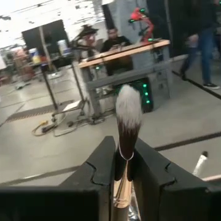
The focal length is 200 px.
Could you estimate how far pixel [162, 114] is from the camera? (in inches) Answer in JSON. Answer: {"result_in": 102.2}
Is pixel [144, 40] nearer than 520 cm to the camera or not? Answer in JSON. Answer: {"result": true}
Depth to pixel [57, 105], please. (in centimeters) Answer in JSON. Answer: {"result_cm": 369.2}
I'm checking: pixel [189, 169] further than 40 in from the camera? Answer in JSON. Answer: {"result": true}
